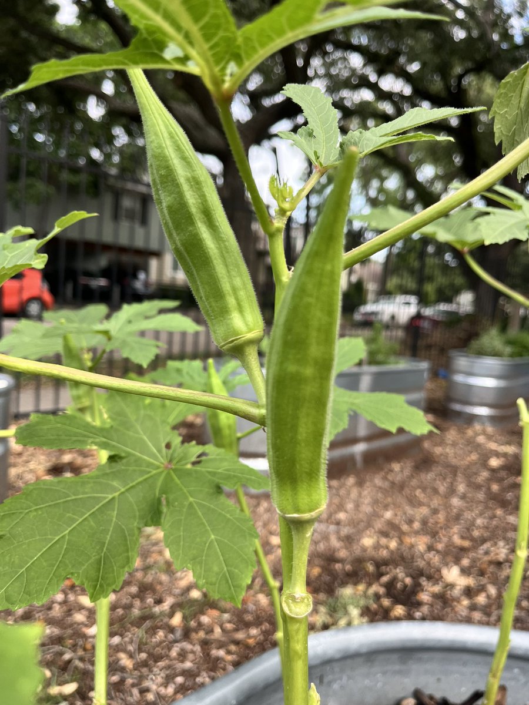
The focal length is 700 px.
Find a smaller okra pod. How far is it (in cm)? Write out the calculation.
Pixel: (308, 361)
Edge pixels: (288, 519), (348, 152)
Span in the image = sqrt((348 - 288)^2 + (519 - 152)^2) = 372 px
Real span ≈ 16.5 cm
Depth = focal length * real span / span in the image = 700 * 16.5 / 372 = 31.0 cm
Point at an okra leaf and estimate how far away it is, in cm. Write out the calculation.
Pixel: (399, 127)
Edge pixels: (342, 147), (484, 108)
Span in the image = sqrt((484 - 342)^2 + (147 - 108)^2) = 147 px
Real span ≈ 7.5 cm
Depth = focal length * real span / span in the image = 700 * 7.5 / 147 = 35.7 cm
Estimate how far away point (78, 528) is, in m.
0.397
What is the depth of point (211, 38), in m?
0.275
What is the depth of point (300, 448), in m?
0.317
